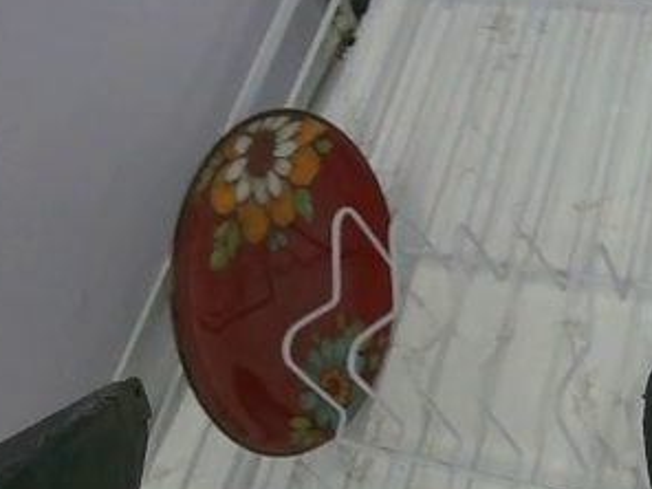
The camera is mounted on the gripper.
What's the camera's distance to the spot at pixel (514, 208)?
A) 28.8 cm
B) 48.2 cm
C) 80.8 cm
B)
depth from camera for the spot at pixel (468, 463)
A) 41.9 cm
B) 70.4 cm
C) 24.9 cm
A)
The spot at pixel (128, 419) or the spot at pixel (100, 357), farther from camera?
A) the spot at pixel (128, 419)
B) the spot at pixel (100, 357)
B)
